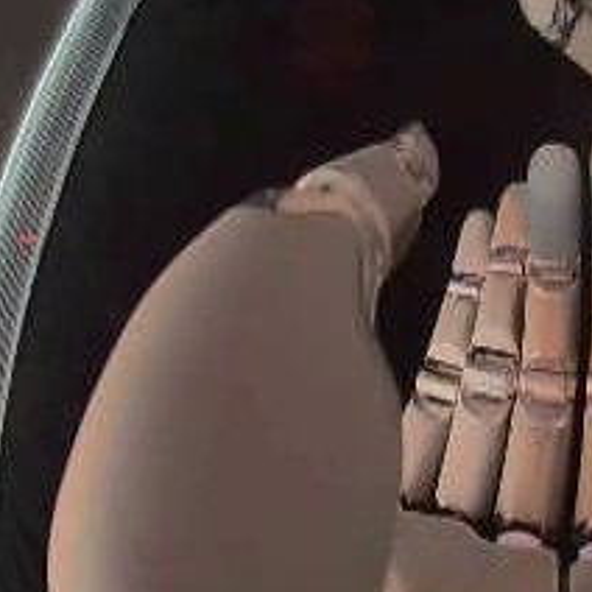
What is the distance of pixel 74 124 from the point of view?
130.8cm

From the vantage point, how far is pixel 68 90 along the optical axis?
1292 millimetres

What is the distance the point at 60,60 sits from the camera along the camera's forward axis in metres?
1.266

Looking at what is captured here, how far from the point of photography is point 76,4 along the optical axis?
131.5cm

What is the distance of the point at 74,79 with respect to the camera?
1.305 meters

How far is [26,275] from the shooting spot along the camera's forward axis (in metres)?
1.176

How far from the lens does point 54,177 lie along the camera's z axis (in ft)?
4.116

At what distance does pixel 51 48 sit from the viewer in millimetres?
1249

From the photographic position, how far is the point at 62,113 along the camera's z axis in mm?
1278
